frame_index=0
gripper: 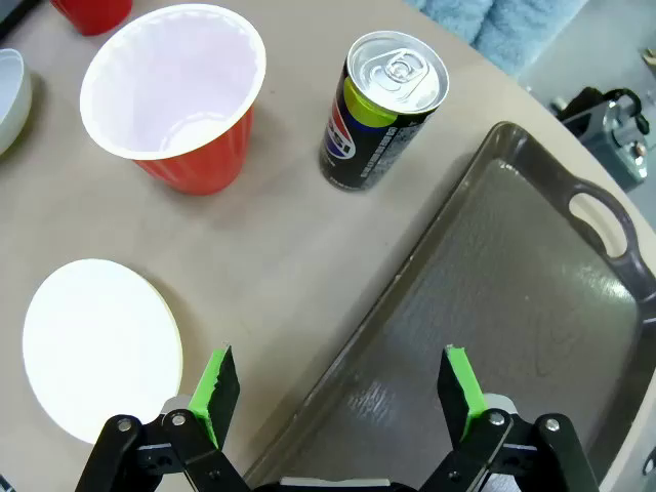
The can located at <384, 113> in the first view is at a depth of 0.159 meters.
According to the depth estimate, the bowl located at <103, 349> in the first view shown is 0.189 meters from the camera.
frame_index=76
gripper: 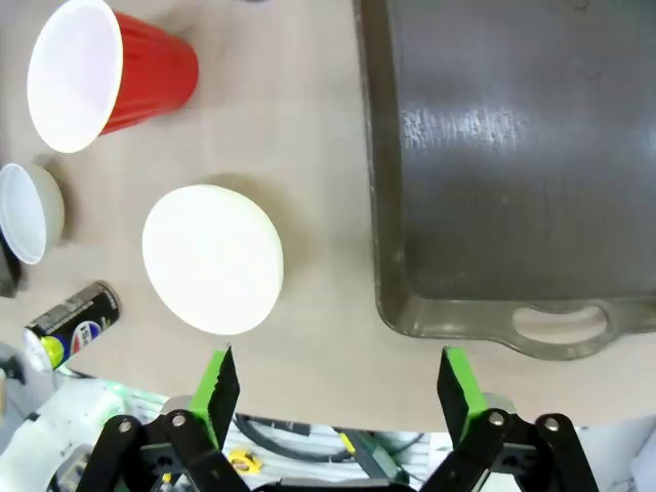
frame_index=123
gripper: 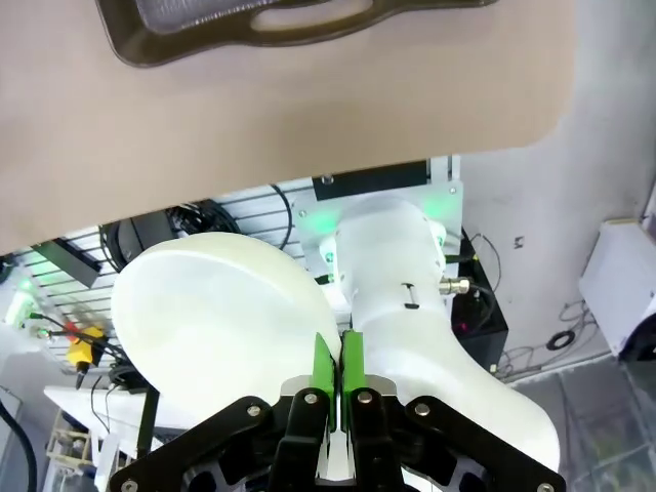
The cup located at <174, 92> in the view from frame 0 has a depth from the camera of 0.217 meters.
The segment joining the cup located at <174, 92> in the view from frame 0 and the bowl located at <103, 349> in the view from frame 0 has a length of 0.170 meters.
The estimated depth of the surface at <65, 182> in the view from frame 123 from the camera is 0.305 meters.
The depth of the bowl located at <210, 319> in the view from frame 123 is 0.166 meters.
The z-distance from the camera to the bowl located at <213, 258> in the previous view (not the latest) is 0.260 meters.
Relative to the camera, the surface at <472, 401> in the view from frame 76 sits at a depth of 0.097 meters.
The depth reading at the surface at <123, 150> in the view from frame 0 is 0.145 meters.
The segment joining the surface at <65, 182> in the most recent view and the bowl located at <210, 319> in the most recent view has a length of 0.276 meters.
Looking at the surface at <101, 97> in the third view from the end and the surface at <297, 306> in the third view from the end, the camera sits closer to the surface at <101, 97> in the third view from the end.
